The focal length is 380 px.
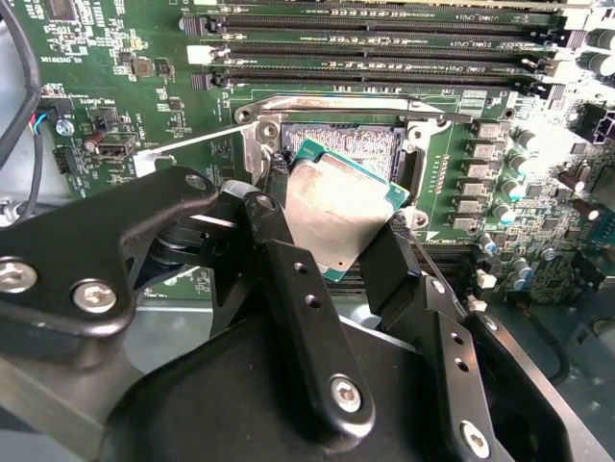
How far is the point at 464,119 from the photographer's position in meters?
0.180

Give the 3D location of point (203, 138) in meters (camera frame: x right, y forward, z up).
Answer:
(-0.049, 0.182, 0.044)

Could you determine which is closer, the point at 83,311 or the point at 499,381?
the point at 83,311

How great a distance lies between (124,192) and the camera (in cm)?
9.1

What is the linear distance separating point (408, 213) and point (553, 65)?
90 millimetres

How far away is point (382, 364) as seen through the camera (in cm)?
8.2

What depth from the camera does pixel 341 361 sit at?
2.74 inches

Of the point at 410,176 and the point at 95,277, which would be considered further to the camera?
the point at 410,176

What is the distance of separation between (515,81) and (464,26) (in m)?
0.035

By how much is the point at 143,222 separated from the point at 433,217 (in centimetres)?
16.5

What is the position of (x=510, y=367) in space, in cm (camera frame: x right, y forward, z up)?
(5.4, 9.9, -3.6)

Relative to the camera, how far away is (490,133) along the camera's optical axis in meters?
0.178

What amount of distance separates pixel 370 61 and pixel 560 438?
0.148m

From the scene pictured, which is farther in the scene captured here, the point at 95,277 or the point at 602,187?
the point at 602,187

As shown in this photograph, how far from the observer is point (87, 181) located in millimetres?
198

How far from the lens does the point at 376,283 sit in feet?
0.452

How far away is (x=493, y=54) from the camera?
0.164m

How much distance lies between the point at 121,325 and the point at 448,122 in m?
0.168

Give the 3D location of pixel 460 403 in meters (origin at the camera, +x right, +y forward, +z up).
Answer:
(0.030, 0.073, -0.034)

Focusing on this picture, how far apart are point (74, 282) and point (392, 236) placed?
4.07 inches

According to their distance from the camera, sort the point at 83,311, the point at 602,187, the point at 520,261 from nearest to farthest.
the point at 83,311, the point at 602,187, the point at 520,261

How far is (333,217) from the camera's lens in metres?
0.145

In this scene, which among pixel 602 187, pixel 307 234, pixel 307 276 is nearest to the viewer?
pixel 307 276
